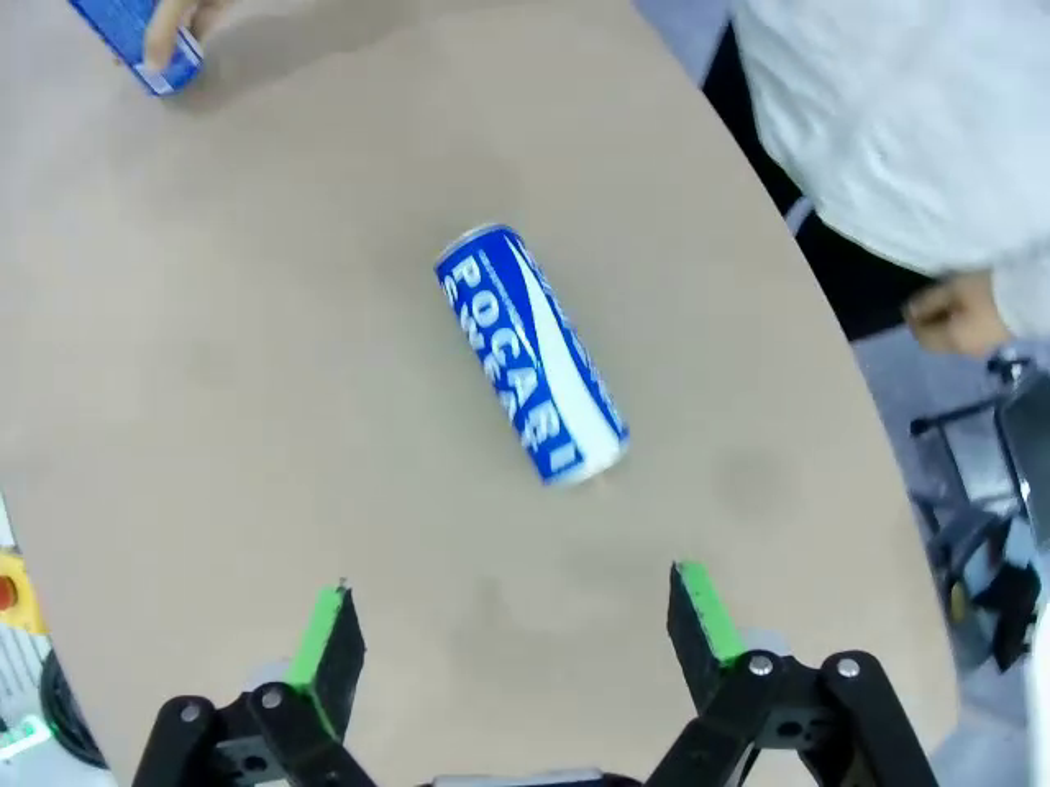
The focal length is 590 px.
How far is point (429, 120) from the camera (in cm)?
35.5
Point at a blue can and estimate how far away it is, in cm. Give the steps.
Position in the image: (555, 400)
Edge pixels: (469, 233), (594, 474)
Size in pixels = √((594 - 469)² + (474 - 233)²) = 271 px
Physical size ≈ 13.5 cm
Depth = focal length · physical size / size in pixels = 590 · 13.5 / 271 = 29.4 cm
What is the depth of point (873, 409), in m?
0.340
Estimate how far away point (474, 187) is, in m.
0.349
